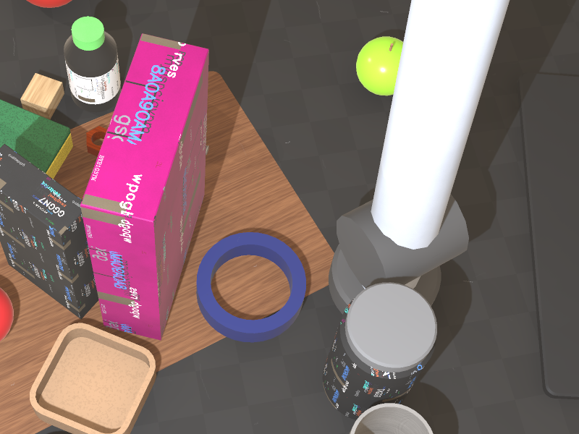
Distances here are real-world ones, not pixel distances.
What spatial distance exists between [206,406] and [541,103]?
475 millimetres

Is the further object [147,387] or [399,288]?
[147,387]

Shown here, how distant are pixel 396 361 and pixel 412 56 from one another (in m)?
0.252

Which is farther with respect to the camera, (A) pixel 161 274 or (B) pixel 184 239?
(B) pixel 184 239

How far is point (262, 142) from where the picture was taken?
1.068 metres

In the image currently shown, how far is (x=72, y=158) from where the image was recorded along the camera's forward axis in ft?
3.413

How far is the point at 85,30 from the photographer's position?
0.984 metres

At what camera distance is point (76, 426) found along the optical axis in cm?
89.6

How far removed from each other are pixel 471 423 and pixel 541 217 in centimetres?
22.4

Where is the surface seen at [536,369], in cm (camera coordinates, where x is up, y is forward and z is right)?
(-14.3, 98.3, 23.1)

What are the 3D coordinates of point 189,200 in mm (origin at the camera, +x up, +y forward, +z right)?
(14, 928, -88)

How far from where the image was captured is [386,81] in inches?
41.96

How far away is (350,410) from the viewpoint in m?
0.923

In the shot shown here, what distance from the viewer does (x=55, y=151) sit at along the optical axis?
1005mm

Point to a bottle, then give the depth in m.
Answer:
[92,66], 1.000 m

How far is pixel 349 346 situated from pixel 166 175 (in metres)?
0.205

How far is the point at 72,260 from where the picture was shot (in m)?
0.859

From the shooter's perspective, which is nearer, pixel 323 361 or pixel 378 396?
pixel 378 396
